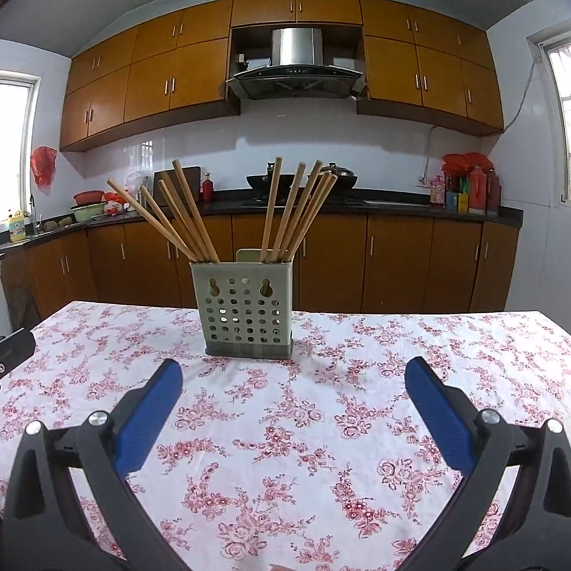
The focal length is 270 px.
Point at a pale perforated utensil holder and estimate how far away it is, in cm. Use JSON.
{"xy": [243, 298], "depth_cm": 33.8}
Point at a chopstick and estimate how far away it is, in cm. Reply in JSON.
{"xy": [272, 256], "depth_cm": 31.5}
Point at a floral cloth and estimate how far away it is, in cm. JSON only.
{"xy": [308, 460], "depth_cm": 21.1}
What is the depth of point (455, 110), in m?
1.291
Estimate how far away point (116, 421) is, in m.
0.063
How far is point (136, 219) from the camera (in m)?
1.437
